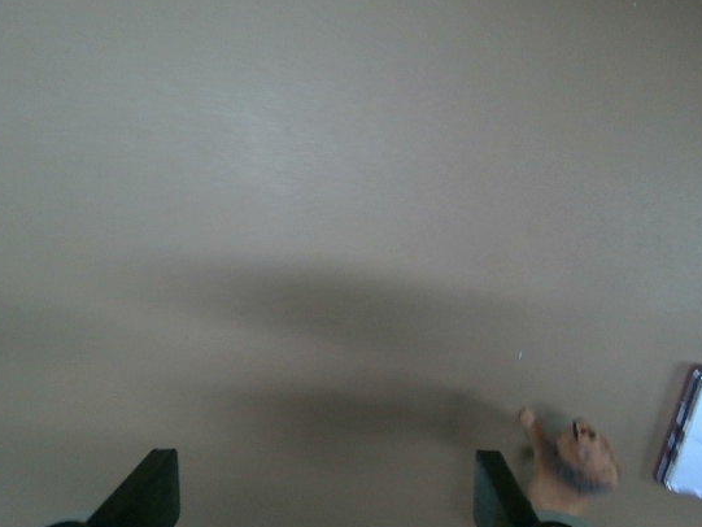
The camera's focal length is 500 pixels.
Depth of pixel (166, 72) from the viewer? Use a full sentence.
Answer:
The distance between the camera and pixel (166, 72) comes out to 28.8 cm.
More than 70 cm between the camera and pixel (148, 12)?
Answer:
no
So how far away from us is pixel (84, 187) in this picture? Use a full sentence.
Answer:
In this image, the depth of pixel (84, 187) is roughly 29.3 cm.
How far back from the lens is pixel (344, 352)? Use a full sentence.
Answer:
From the lens, pixel (344, 352) is about 31.2 cm away.
So how far away from us is pixel (182, 443) in this picture? Use a full sentence.
Answer:
The camera sees pixel (182, 443) at a depth of 31.3 cm.
Depth of pixel (169, 270) from the viewer? Use a full sentence.
Answer:
The camera sees pixel (169, 270) at a depth of 30.1 cm.
Is pixel (318, 3) nearer than 50 cm to the camera or not?
Answer:
yes
